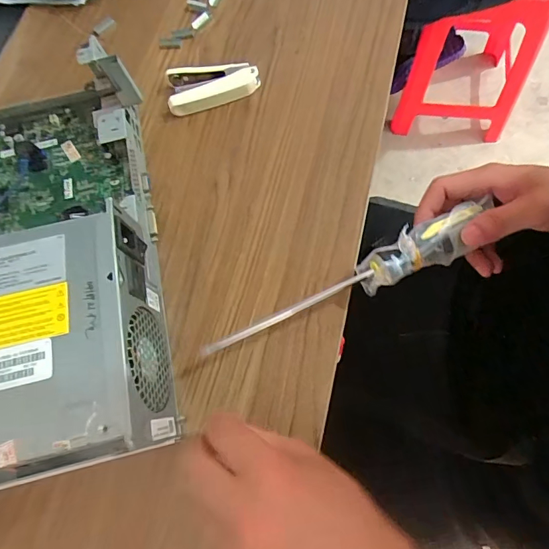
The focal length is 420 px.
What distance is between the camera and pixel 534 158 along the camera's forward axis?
3.625ft

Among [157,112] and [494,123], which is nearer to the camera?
[157,112]

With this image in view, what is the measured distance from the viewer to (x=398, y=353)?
0.43 meters

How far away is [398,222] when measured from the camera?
510mm

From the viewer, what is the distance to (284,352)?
341 millimetres

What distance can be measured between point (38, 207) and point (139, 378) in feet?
0.69

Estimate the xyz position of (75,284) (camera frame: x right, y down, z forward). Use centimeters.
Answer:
(-12.9, 0.5, 28.9)

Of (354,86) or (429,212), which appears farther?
(354,86)

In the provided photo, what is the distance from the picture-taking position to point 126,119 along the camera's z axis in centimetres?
38.7

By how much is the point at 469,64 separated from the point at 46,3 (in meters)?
1.16

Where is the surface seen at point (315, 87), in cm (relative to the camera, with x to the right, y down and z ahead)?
(4.2, -19.0, 41.5)

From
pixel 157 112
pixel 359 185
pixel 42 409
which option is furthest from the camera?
pixel 157 112

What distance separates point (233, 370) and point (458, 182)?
23.6 centimetres

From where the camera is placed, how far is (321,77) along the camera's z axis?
0.42 metres

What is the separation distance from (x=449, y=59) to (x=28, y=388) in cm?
116.5

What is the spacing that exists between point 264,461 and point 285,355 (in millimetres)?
112

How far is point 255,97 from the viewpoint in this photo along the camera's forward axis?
0.41 m

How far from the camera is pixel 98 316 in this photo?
28.1 centimetres

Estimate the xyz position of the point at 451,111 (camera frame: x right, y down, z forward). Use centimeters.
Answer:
(47.8, -43.9, 106.8)

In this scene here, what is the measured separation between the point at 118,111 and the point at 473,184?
30.8cm

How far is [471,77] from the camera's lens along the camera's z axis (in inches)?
47.94

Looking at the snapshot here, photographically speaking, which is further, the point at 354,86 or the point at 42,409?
the point at 354,86

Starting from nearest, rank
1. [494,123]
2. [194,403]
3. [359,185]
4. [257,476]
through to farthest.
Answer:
[257,476] < [194,403] < [359,185] < [494,123]
